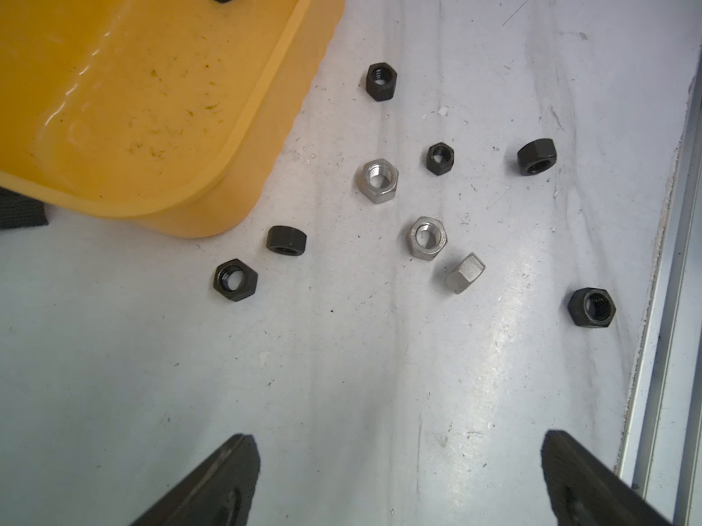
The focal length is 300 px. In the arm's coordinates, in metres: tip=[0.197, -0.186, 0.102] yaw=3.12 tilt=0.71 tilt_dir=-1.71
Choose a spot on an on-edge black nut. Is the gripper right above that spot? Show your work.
On-edge black nut: at (287, 239)
Where the gripper would land: (372, 398)
Offset right in the image ~ -0.051 m
Offset up in the image ~ 0.084 m
Image right, in the arm's axes = (cos(yaw), sin(yaw)) = (cos(3.12), sin(3.12)) = (-1.000, 0.022)
Image up, in the arm's axes = (-sin(yaw), cos(yaw)) = (-0.022, -1.000)
Move = offset right * image right + offset up * image up = -0.051 * (-1.000, 0.022) + 0.084 * (-0.022, -1.000) = (0.049, -0.085) m
Target = tip + move = (0.197, -0.186) + (0.049, -0.085) = (0.246, -0.271) m
Length of the move = sqrt(0.049**2 + (-0.085)**2) = 0.098 m
Lined up (within 0.02 m)? 0.098 >= 0.02, so no
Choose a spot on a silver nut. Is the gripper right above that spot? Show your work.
Silver nut: at (425, 237)
Where the gripper would land: (372, 398)
Offset right in the image ~ 0.034 m
Offset up in the image ~ 0.093 m
Image right, in the arm's axes = (cos(yaw), sin(yaw)) = (cos(3.12), sin(3.12)) = (-1.000, 0.022)
Image up, in the arm's axes = (-sin(yaw), cos(yaw)) = (-0.022, -1.000)
Move = offset right * image right + offset up * image up = 0.034 * (-1.000, 0.022) + 0.093 * (-0.022, -1.000) = (-0.036, -0.092) m
Target = tip + move = (0.197, -0.186) + (-0.036, -0.092) = (0.161, -0.278) m
Length of the move = sqrt((-0.036)**2 + (-0.092)**2) = 0.099 m
Lined up (within 0.02 m)? 0.099 >= 0.02, so no
